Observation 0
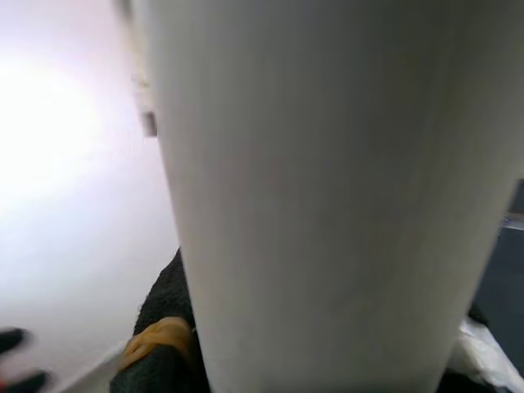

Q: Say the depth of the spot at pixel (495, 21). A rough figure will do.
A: 35 mm.
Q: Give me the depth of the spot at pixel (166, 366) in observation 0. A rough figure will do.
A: 61 mm.
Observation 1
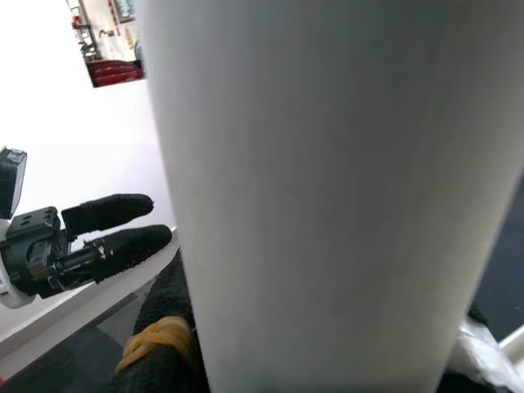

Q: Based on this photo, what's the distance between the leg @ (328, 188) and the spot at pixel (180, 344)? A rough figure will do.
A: 43 mm.
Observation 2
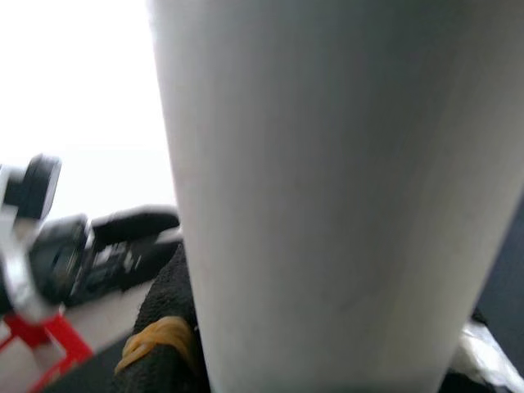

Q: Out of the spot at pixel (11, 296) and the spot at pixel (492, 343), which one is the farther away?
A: The spot at pixel (11, 296).
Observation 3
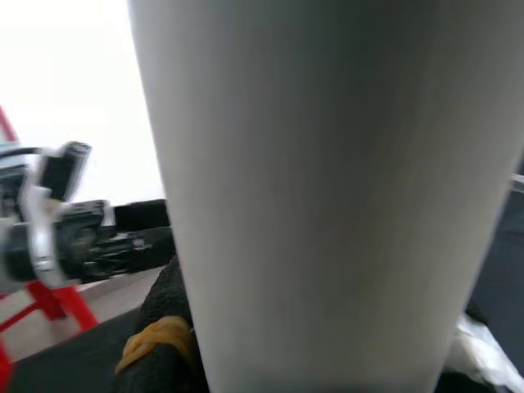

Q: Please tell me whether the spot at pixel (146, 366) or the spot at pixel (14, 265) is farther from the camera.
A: The spot at pixel (14, 265).
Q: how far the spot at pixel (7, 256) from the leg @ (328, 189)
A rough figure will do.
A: 279 mm.
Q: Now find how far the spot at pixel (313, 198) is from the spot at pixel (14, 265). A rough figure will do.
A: 276 mm.
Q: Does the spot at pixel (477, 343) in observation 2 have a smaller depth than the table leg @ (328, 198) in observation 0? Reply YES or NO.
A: NO.
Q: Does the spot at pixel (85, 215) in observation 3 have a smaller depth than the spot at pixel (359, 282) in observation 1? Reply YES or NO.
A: NO.
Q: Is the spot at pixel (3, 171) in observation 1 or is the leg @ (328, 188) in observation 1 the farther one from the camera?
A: The spot at pixel (3, 171) in observation 1.
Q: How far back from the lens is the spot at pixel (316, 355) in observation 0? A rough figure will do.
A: 56 mm.
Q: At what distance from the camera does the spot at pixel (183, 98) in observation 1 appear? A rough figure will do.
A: 45 mm.
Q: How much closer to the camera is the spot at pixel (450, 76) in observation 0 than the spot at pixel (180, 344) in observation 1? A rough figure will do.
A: 24 mm.
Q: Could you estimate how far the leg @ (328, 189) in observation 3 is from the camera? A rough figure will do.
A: 45 mm.
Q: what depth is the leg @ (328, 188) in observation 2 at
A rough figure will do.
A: 43 mm.
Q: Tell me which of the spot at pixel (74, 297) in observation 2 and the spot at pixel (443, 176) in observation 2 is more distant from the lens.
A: The spot at pixel (74, 297) in observation 2.
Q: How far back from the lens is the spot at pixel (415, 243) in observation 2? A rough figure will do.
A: 46 mm.
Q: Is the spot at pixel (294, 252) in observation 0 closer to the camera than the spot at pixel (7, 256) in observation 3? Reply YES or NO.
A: YES.
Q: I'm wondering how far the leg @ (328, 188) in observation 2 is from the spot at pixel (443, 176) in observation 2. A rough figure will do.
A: 15 mm.
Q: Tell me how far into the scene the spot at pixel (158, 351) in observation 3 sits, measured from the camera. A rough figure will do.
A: 62 mm.
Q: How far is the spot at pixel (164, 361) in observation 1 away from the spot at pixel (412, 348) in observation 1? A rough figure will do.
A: 44 mm.
